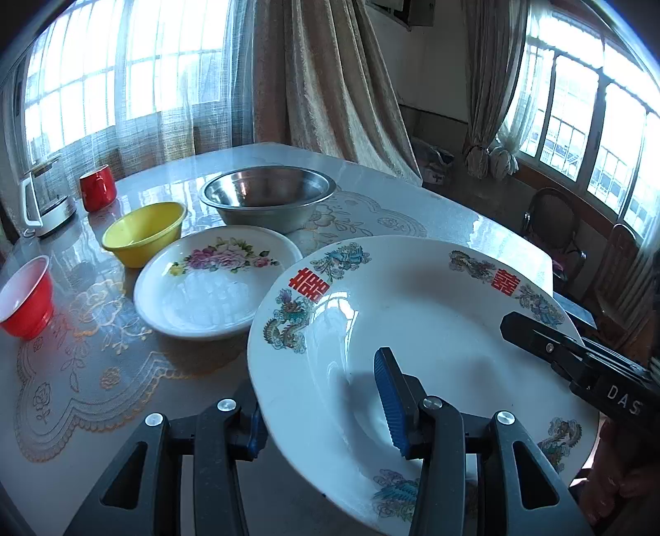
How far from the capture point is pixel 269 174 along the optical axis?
33.8cm

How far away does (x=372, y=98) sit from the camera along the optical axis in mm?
1021

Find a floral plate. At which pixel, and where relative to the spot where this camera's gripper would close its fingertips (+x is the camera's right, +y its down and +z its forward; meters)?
[215,285], offset (-0.105, -0.037, 0.090)

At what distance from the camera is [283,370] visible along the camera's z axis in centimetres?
9.5

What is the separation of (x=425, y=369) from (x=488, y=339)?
2.18 inches

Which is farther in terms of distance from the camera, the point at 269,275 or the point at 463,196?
the point at 463,196

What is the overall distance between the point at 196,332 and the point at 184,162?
0.700 m

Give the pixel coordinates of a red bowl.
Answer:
(25, 297)

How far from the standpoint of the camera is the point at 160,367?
152 mm

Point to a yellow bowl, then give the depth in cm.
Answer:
(144,231), 27.3 cm

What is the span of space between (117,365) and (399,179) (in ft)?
2.016

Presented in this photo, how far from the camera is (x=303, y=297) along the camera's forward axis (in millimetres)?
130

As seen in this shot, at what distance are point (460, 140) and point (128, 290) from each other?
7.732 feet

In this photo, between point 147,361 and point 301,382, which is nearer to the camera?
point 301,382

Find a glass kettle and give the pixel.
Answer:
(45, 198)

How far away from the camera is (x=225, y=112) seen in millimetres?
833

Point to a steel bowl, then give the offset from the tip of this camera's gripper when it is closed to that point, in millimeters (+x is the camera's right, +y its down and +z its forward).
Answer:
(268, 198), offset (-85, -163, 213)

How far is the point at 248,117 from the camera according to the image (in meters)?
0.874

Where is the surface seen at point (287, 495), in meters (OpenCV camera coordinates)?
(-0.022, 0.114, 0.103)

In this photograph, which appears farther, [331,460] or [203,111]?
[203,111]

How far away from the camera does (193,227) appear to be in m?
0.307

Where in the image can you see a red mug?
(98, 188)

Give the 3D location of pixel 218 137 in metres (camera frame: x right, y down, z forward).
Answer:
(-0.467, -0.644, 0.871)
